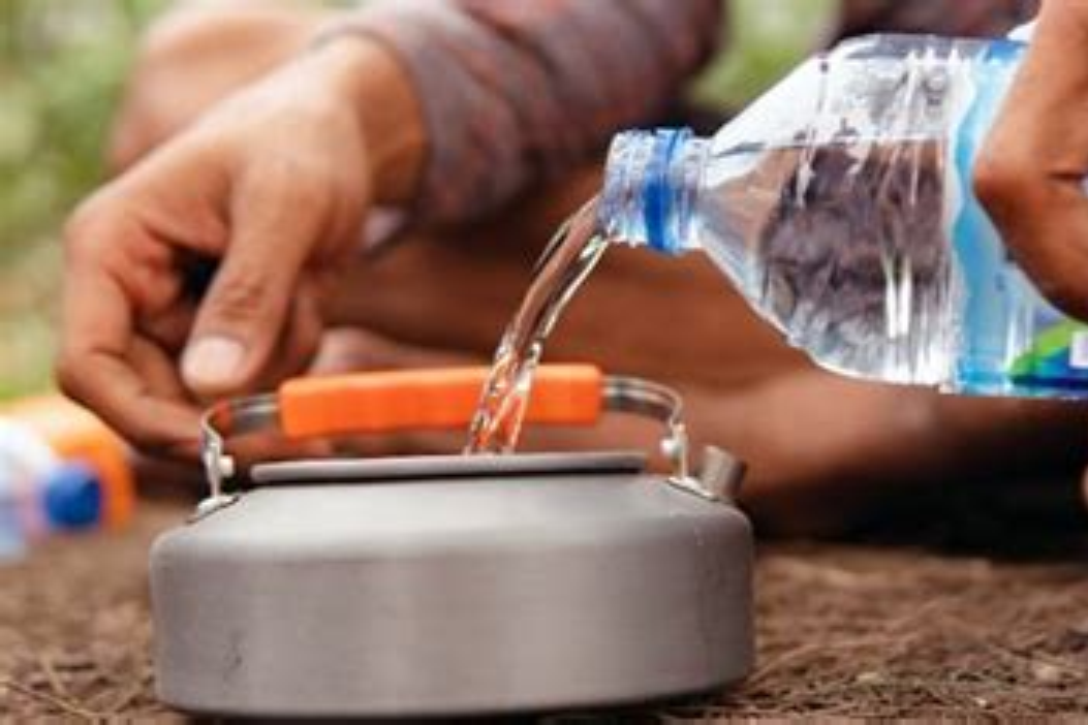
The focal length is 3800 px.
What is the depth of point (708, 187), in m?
0.98
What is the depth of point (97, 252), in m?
1.06
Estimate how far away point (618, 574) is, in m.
0.86
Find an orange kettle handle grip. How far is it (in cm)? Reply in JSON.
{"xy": [426, 401], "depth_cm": 95.6}
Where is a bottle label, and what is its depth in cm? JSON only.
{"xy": [1024, 314], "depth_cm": 100.7}
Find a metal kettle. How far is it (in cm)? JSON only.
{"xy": [454, 565], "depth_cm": 84.7}
